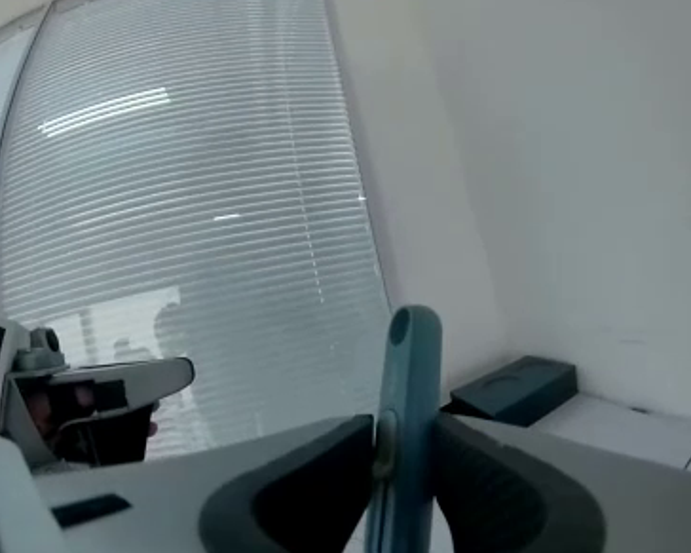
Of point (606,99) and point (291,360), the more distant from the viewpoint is point (291,360).
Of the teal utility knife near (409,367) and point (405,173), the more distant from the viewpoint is point (405,173).
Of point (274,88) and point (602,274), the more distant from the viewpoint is point (274,88).
